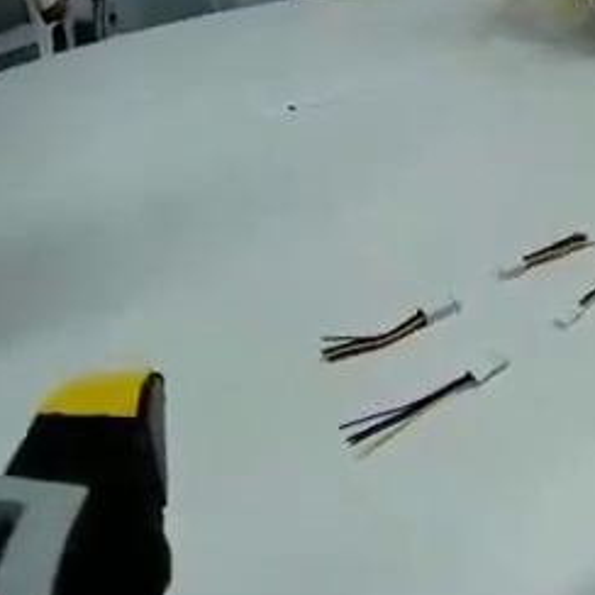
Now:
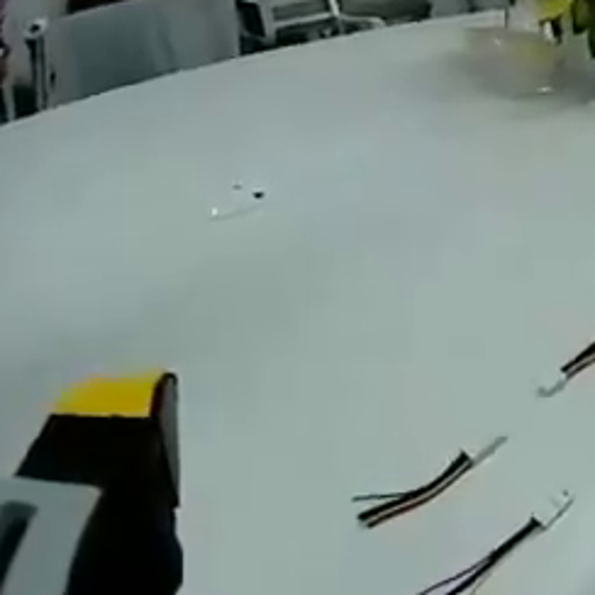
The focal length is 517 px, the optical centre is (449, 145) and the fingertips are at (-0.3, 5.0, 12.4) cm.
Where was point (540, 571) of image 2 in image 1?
[467, 417]
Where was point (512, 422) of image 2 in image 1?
[467, 292]
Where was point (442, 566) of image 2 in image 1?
[380, 401]
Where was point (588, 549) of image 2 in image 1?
[515, 407]
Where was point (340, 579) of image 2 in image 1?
[293, 401]
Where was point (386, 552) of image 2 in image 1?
[337, 384]
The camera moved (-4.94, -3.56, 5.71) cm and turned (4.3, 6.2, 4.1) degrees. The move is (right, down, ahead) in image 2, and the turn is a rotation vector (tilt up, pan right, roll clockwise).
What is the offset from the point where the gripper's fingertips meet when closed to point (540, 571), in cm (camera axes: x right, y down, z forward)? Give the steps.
Same point in image 1: (467, 417)
Lens distortion: too large to triangulate
Depth ≈ 17.6 cm
Right of the camera ≈ 4.2 cm
Down from the camera ≈ 19.8 cm
Offset = (right, down, depth) - fingertips = (4.2, 19.8, 17.6) - (-0.3, 5.0, 12.4) = (4.5, 14.8, 5.2) cm
Would closing now pinch that exact spot? no
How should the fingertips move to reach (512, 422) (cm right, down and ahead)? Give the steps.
Same point in image 1: (467, 292)
Lens distortion: significant, but it mostly cancels in the depth
Without the rotation = (467, 292) rotated by (-4.3, -6.2, -4.1) degrees = (423, 335)
Parallax in x = 423 - 512 = -89 px
Pixels from centre = 423 - 449 = -26 px
Depth = (focal length × move right - pixels from centre × move ahead) / parallax = (517 × (-4.94) - (-26) × 5.71) / (-89) = (-2553.98 - (-148.46)) / (-89) = -2405.52 / (-89) = 27.0 cm
Right of the camera ≈ 3.7 cm
Down from the camera ≈ 16.2 cm
Offset = (right, down, depth) - fingertips = (3.7, 16.2, 27.0) - (-0.3, 5.0, 12.4) = (4.0, 11.2, 14.6) cm
Would closing now pinch that exact spot? no
